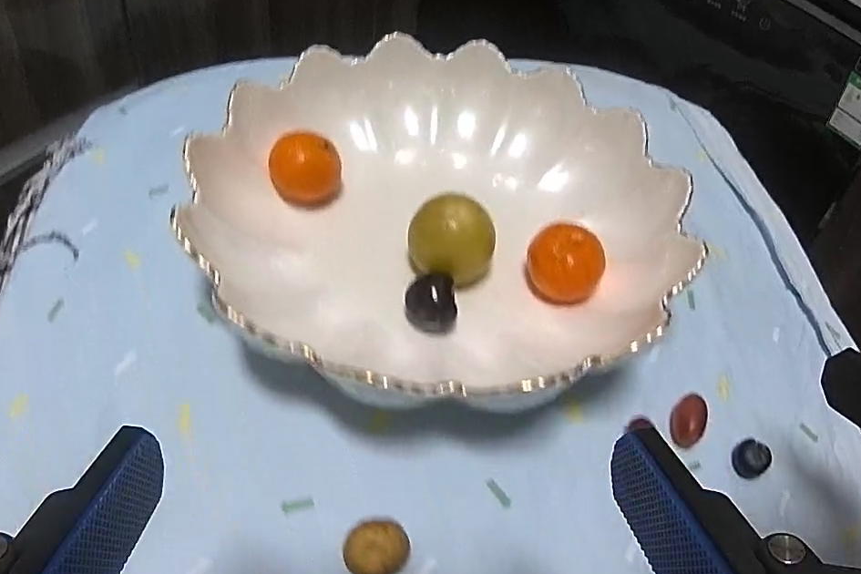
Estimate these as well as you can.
To fit around the yellow-green fruit seen at [451, 231], the fingers should spread 0.05 m.
The distance of the white bowl seen at [314, 284] from the yellow-green fruit seen at [451, 231] is about 0.08 m.
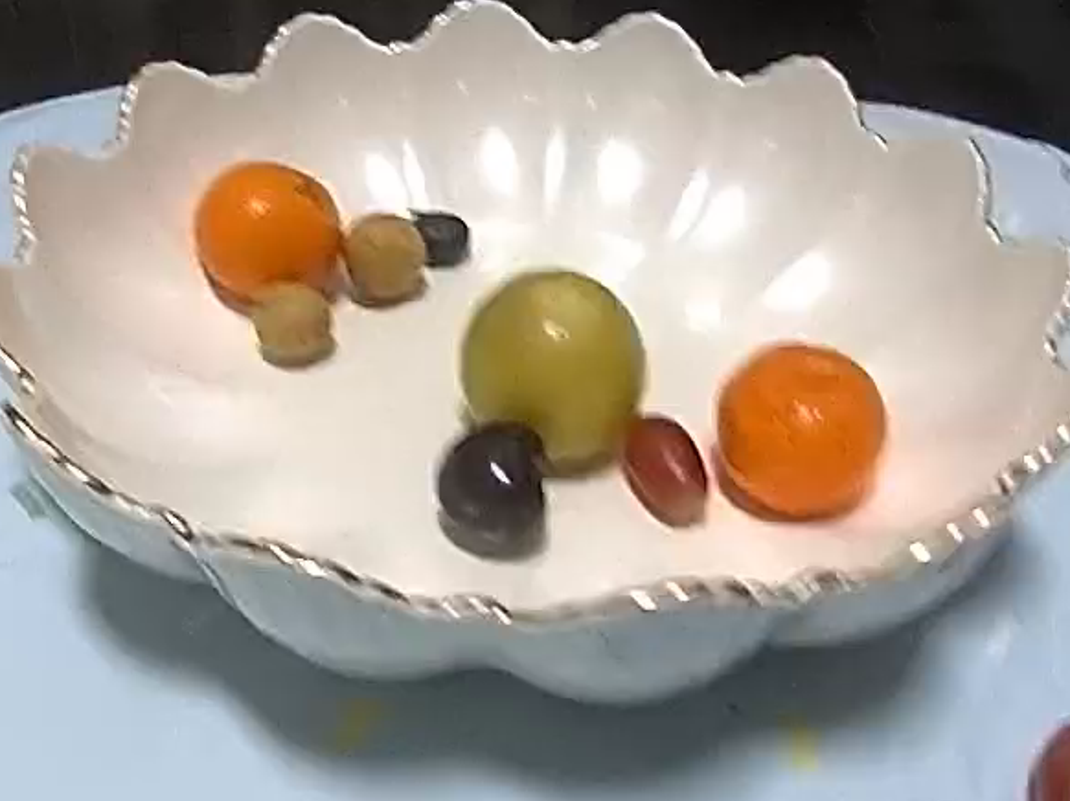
To fit around the green fruit seen at [550, 348], the fingers should spread 0.05 m.
The distance of the white scalloped bowl seen at [745, 215] from the green fruit seen at [550, 348] is about 0.13 m.
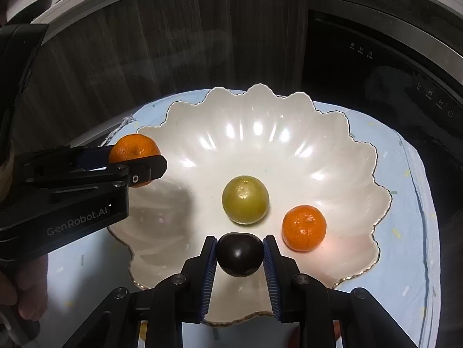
The distance of the green fruit seen at [245, 196] from the scalloped white bowl seen at [304, 153] is about 0.11 m.
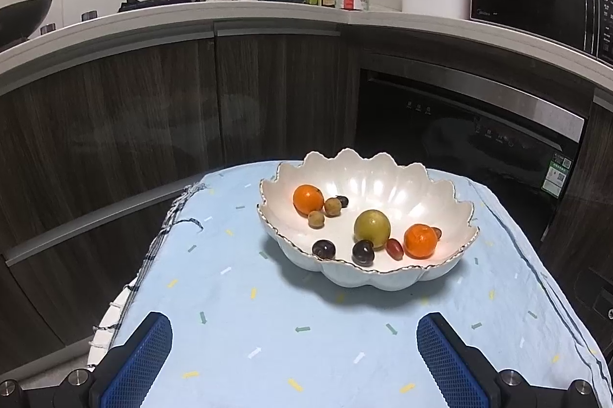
The distance of the green-yellow round fruit seen at [371, 225] from the white scalloped bowl seen at [409, 198] is about 0.13 m.
